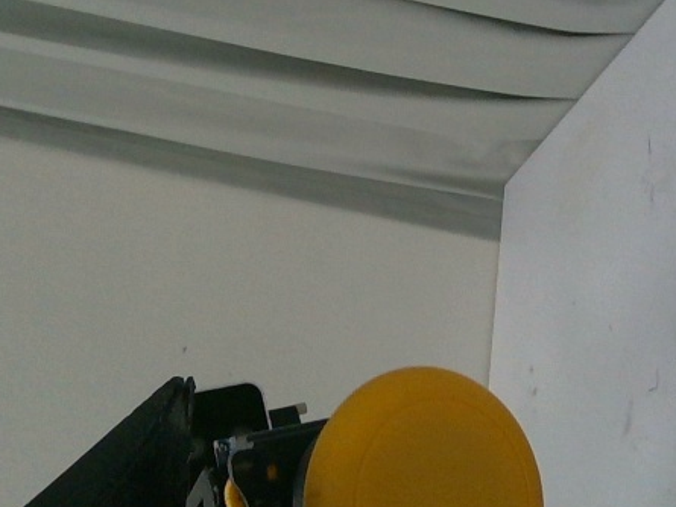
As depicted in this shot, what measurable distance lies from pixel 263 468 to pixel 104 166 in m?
0.858

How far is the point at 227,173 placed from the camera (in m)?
0.901

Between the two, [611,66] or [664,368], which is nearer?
[664,368]

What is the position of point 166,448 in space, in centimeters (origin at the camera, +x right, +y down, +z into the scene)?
(-2.5, 2.8, 8.9)

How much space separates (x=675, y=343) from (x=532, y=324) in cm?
28.7

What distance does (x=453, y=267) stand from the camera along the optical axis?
2.969 ft

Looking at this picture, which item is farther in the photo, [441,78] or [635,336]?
[441,78]

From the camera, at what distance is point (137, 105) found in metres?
0.807

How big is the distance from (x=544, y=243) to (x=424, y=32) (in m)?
0.299

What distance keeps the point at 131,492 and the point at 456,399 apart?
4.4 cm

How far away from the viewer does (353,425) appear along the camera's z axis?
81 mm

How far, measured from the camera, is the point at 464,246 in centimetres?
91.4

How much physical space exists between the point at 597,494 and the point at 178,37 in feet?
2.000

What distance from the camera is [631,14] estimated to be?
1.826 ft

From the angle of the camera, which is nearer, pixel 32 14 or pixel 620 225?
pixel 620 225

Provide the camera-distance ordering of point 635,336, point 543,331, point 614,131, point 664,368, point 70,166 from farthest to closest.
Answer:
point 70,166 > point 543,331 > point 614,131 > point 635,336 > point 664,368

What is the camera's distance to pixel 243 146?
0.885 meters

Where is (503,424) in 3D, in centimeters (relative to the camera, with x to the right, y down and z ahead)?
(2.3, 2.3, 8.2)

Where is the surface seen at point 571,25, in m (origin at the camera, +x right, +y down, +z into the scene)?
(0.229, -0.224, 0.576)

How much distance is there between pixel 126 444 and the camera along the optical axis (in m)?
0.082

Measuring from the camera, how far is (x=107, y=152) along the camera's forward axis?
35.10 inches

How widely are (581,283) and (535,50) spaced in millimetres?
247

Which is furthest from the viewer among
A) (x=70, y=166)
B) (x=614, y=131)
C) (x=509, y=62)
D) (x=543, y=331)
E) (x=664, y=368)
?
(x=70, y=166)
